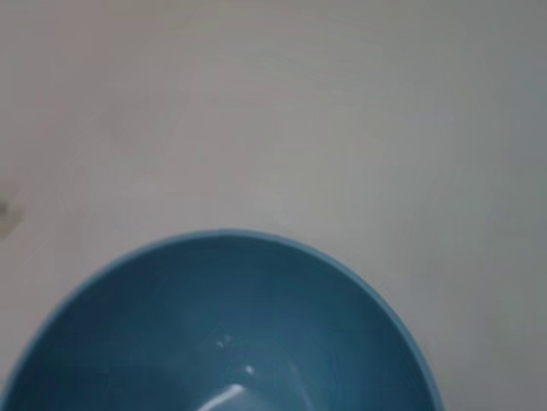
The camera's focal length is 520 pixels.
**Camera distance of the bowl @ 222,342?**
25.1 cm.

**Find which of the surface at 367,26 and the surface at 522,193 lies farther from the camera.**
The surface at 367,26.

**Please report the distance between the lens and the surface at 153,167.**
30.7 cm.

